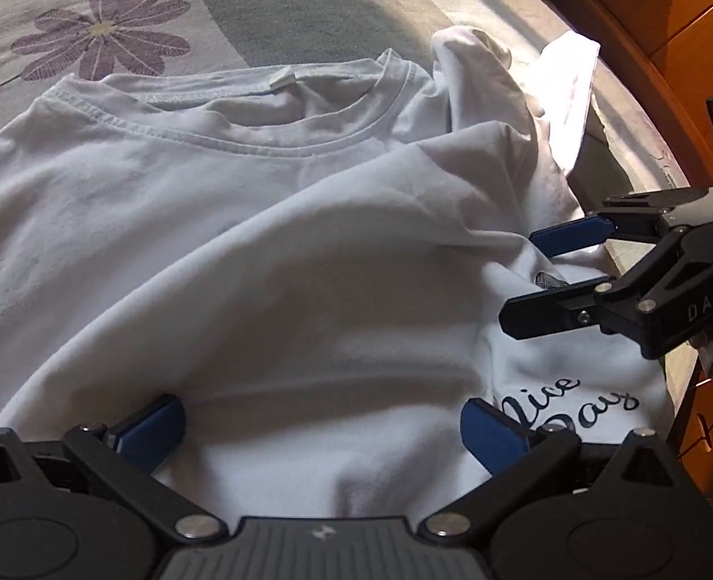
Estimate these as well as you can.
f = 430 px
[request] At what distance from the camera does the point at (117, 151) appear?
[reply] Roughly 6.2 inches.
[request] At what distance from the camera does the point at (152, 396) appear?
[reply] Roughly 5.0 inches.
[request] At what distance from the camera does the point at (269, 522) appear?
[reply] Roughly 2.3 inches.
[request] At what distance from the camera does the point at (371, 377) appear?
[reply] Roughly 6.6 inches.
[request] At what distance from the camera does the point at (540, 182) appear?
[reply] Roughly 9.7 inches.
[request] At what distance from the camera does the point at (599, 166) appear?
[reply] Roughly 14.9 inches.
